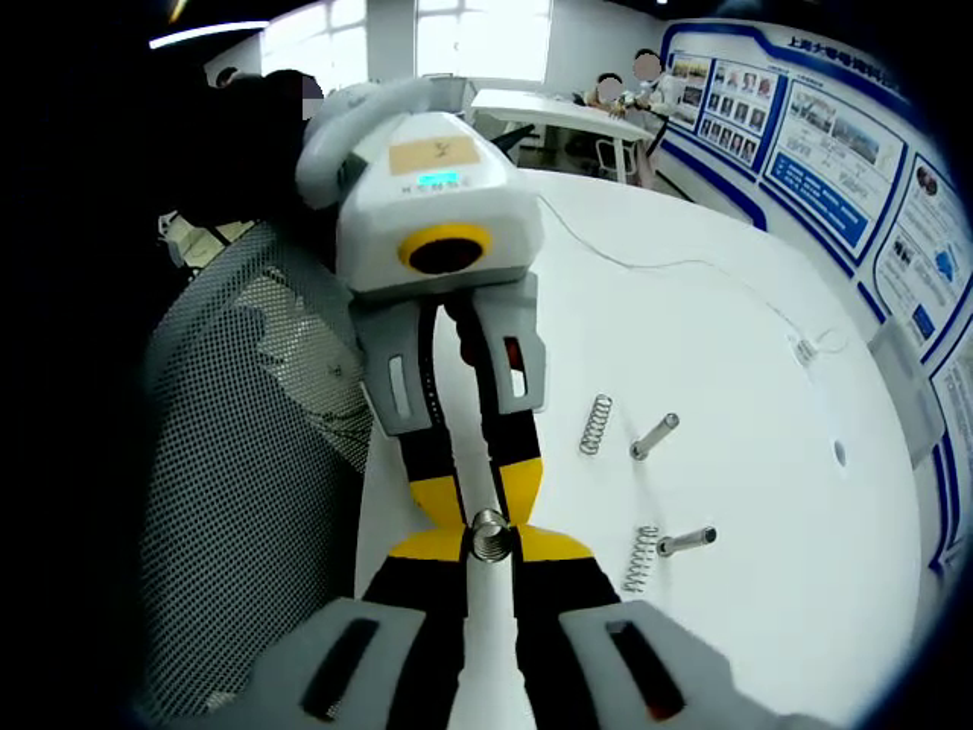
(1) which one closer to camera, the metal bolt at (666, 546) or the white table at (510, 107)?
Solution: metal bolt
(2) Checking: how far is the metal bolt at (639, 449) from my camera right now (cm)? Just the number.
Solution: 23.5
